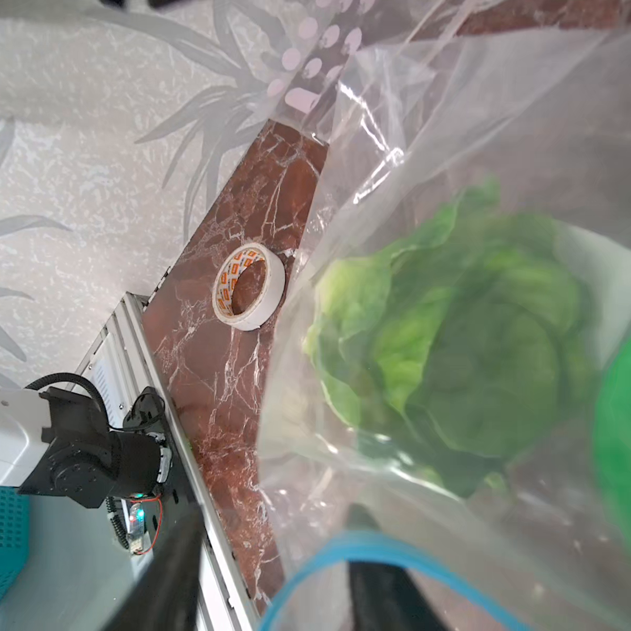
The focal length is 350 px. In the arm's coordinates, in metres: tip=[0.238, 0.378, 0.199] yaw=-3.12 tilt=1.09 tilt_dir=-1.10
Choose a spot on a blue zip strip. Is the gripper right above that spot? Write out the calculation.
Blue zip strip: at (367, 546)
Spot straight below the gripper: (463, 515)
Gap right in the picture ≈ 0.029 m, ignoring height (the point only appears left of the landing spot because of the viewpoint)
Gap up in the picture ≈ -0.004 m
Picture right, in the arm's axes = (cos(yaw), sin(yaw)) = (cos(-3.12), sin(-3.12)) = (-1.000, -0.022)
Picture up, in the arm's axes = (-sin(yaw), cos(yaw)) = (0.022, -1.000)
Move = gap right × picture right + gap up × picture up = 0.029 × (-1.000, -0.022) + (-0.004) × (0.022, -1.000) = (-0.029, 0.003) m
Target = tip + move = (0.238, 0.378) + (-0.029, 0.003) = (0.209, 0.381) m
Distance to move = √((-0.029)² + 0.003²) = 0.029 m
Lined up (within 0.02 m)? 0.029 ≥ 0.02, so no
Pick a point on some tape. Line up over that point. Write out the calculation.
Tape: at (252, 253)
Spot straight below the gripper: (463, 515)
Gap right in the picture ≈ -0.171 m
Gap up in the picture ≈ 0.254 m
Picture right, in the arm's axes = (cos(yaw), sin(yaw)) = (cos(-3.12), sin(-3.12)) = (-1.000, -0.022)
Picture up, in the arm's axes = (-sin(yaw), cos(yaw)) = (0.022, -1.000)
Move = gap right × picture right + gap up × picture up = -0.171 × (-1.000, -0.022) + 0.254 × (0.022, -1.000) = (0.177, -0.250) m
Target = tip + move = (0.238, 0.378) + (0.177, -0.250) = (0.415, 0.128) m
Distance to move = √(0.177² + (-0.250)²) = 0.306 m
Already lined up (within 0.02 m)? 0.306 ≥ 0.02, so no
